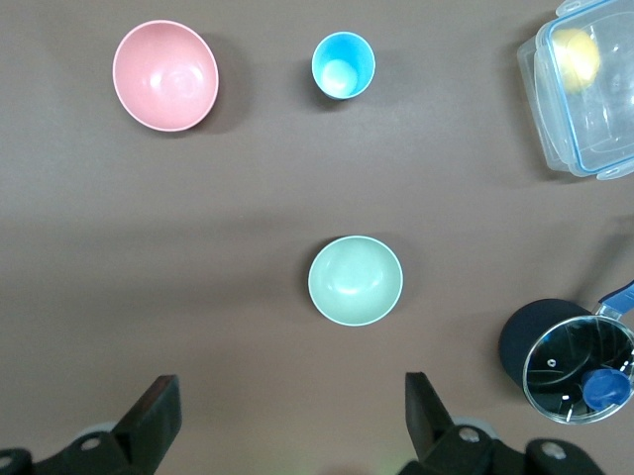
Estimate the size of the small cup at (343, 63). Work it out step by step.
Actual size ≈ 8.6 cm
Opposite edges: (343, 32), (343, 99)
Size in the image = 99 - 32 = 67 px
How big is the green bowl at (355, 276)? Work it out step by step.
Actual size ≈ 13.9 cm
Opposite edges: (322, 313), (388, 247)
Size in the image = √((388 - 322)² + (313 - 247)²) = 93 px
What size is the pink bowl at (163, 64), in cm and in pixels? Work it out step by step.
Actual size ≈ 13.7 cm
Opposite edges: (165, 21), (165, 131)
Size in the image = 131 - 21 = 110 px
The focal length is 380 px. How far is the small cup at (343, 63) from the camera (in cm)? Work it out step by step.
Depth = focal length · actual size / size in the image = 380 · 8.6 / 67 = 48.8 cm
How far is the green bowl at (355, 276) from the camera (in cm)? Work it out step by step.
Depth = focal length · actual size / size in the image = 380 · 13.9 / 93 = 56.8 cm
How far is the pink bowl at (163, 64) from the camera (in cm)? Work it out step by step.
Depth = focal length · actual size / size in the image = 380 · 13.7 / 110 = 47.3 cm
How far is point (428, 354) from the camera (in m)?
0.629
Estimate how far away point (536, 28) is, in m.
0.531
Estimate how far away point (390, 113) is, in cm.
55.2
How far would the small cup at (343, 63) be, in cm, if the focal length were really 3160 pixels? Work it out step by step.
Depth = focal length · actual size / size in the image = 3160 · 8.6 / 67 = 405.6 cm
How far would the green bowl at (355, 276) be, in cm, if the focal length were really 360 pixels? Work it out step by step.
Depth = focal length · actual size / size in the image = 360 · 13.9 / 93 = 53.8 cm
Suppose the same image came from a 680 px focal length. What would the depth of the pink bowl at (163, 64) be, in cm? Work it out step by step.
Depth = focal length · actual size / size in the image = 680 · 13.7 / 110 = 84.7 cm
